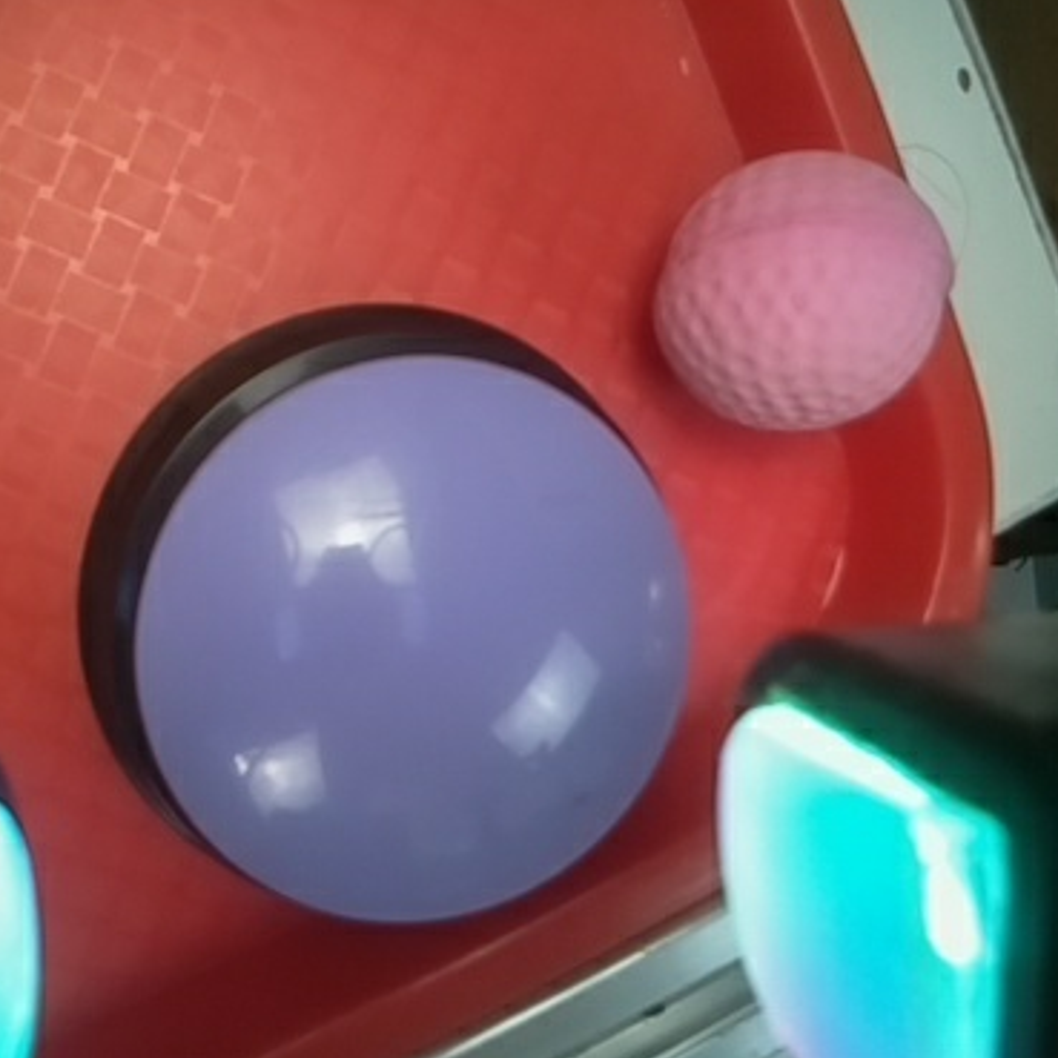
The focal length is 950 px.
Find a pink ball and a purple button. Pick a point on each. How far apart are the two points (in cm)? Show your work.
Pink ball: pixel (809, 291), depth: about 12.4 cm
Purple button: pixel (405, 635), depth: about 11.0 cm
Offset in the image plane: about 6.9 cm
Depth offset = 12.4 - 11.0 = 1.4 cm
Total distance = sqrt(offset in the image plane^2 + depth offset^2) = sqrt(6.9^2 + 1.4^2) = 7.0 cm
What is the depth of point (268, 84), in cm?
14.7
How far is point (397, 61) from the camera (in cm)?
15.2
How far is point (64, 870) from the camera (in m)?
0.14
